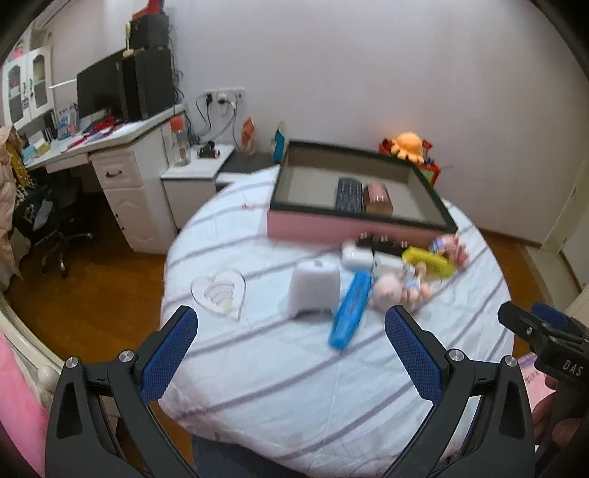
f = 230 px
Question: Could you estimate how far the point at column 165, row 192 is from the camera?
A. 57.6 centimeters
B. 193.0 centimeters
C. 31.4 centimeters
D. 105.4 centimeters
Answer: D

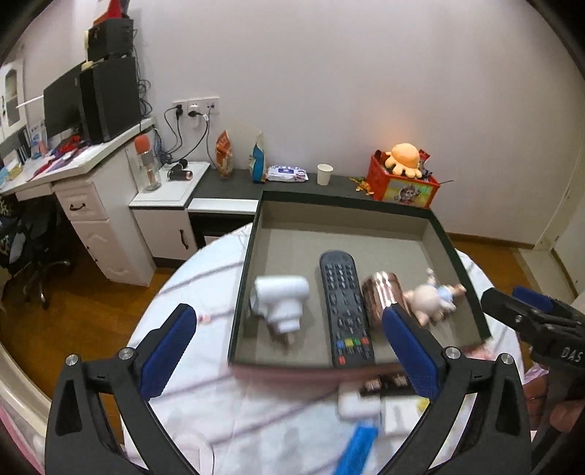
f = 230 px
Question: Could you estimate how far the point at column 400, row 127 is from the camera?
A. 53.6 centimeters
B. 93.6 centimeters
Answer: B

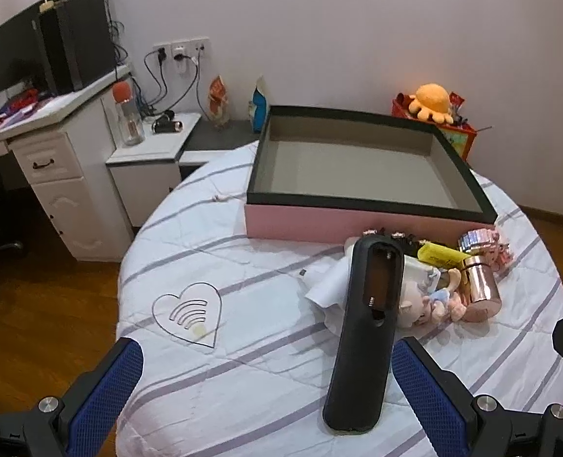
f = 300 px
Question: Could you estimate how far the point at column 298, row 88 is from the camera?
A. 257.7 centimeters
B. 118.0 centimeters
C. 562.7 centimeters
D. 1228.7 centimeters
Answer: B

